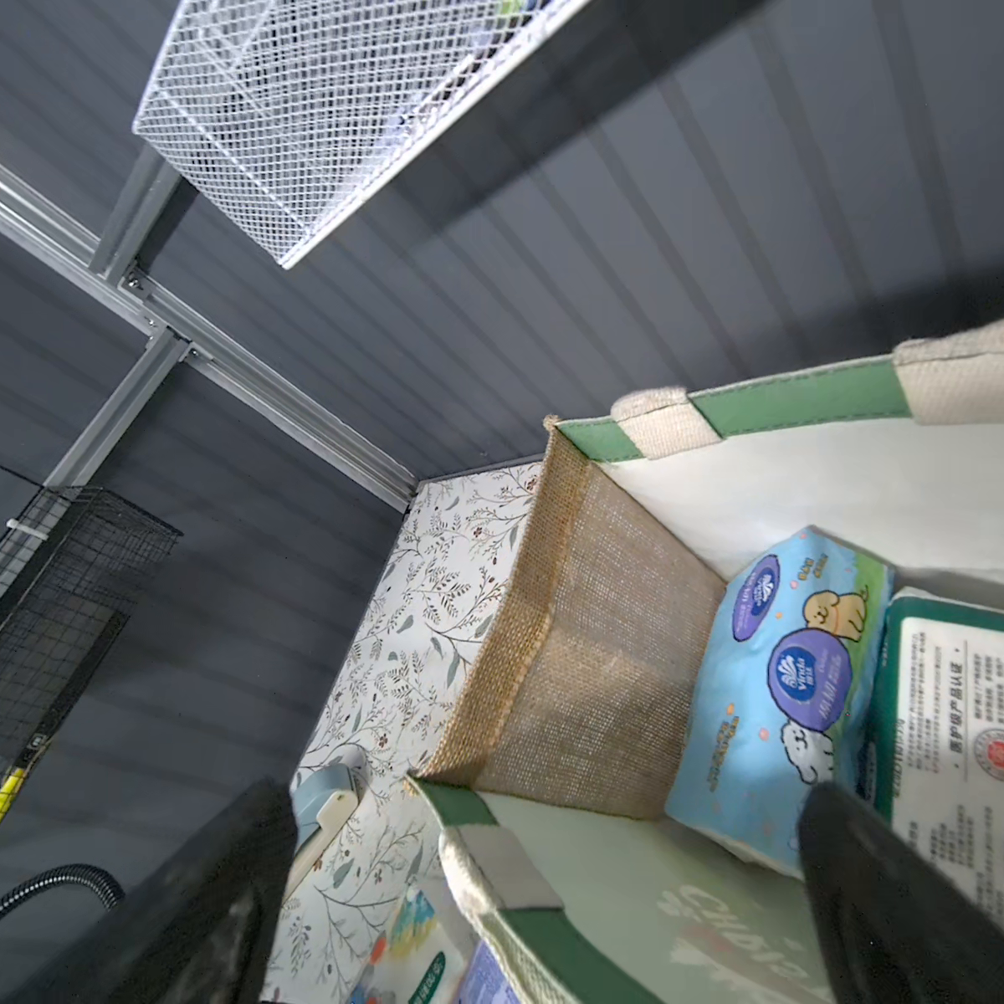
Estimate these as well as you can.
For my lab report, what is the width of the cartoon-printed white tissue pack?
78 millimetres

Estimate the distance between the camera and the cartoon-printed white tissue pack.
250 millimetres

